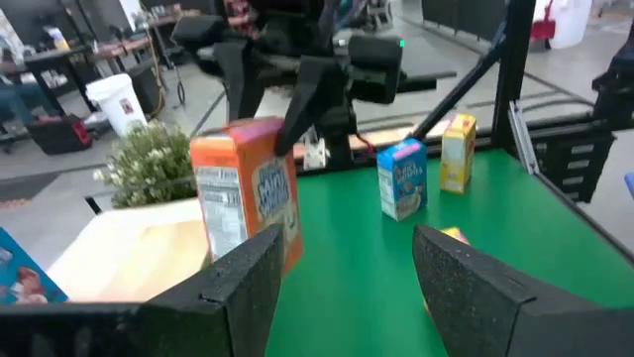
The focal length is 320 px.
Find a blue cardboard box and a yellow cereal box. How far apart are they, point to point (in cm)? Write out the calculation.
Blue cardboard box: pixel (27, 287), depth ≈ 28.8 cm
Yellow cereal box: pixel (459, 137), depth ≈ 53.6 cm
Offset across the image ≈ 52.7 cm
Depth offset = 53.6 - 28.8 = 24.8 cm
Distance = √(offset across the image² + depth offset²) = √(52.7² + 24.8²) = 58.2 cm
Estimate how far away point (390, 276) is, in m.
0.466
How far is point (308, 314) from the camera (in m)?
0.436
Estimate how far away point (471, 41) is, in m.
4.634
